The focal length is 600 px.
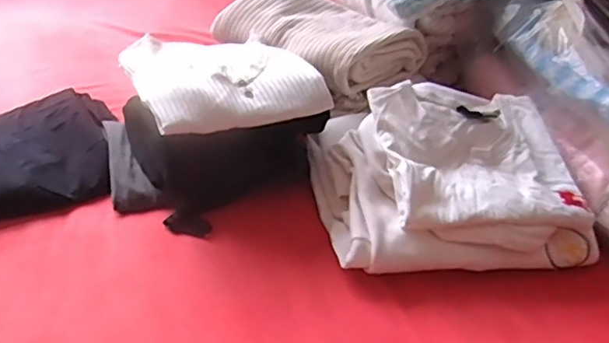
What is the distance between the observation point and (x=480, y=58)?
939 millimetres

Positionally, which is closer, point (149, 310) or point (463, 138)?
point (149, 310)

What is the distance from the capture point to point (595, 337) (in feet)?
2.229

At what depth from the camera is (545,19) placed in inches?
34.16

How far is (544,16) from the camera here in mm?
868

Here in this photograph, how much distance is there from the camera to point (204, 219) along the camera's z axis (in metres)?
0.747

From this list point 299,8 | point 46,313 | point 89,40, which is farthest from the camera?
point 89,40

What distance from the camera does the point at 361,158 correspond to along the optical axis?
0.755 metres

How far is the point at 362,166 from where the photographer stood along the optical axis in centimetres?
74.6

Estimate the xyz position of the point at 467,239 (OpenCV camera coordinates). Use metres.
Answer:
(0.185, 0.077, 0.701)

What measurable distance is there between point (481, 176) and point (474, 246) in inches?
3.58

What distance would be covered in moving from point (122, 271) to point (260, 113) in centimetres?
24.3

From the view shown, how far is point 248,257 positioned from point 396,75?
1.342 feet

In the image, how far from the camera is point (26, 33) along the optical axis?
107.1cm

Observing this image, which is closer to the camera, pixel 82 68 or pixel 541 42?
pixel 541 42

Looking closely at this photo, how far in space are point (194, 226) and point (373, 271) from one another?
223mm

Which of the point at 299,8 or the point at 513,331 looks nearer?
the point at 513,331

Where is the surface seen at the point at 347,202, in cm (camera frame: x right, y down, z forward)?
(5.3, 3.8, 75.3)

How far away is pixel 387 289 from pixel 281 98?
25.6 centimetres

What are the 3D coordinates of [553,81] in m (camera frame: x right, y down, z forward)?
(0.342, -0.125, 0.838)

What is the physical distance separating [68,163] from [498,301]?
0.559 metres

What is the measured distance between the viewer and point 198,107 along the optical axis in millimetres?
668

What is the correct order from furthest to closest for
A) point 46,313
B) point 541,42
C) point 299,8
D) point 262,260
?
point 299,8, point 541,42, point 262,260, point 46,313
